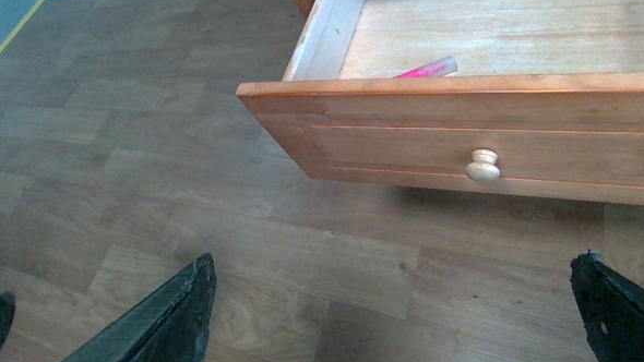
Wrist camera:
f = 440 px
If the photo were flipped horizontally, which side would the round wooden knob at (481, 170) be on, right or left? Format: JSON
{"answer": "left"}
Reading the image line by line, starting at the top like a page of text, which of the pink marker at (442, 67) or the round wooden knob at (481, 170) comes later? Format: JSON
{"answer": "the round wooden knob"}
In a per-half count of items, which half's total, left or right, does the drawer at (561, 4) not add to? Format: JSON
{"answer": "left"}
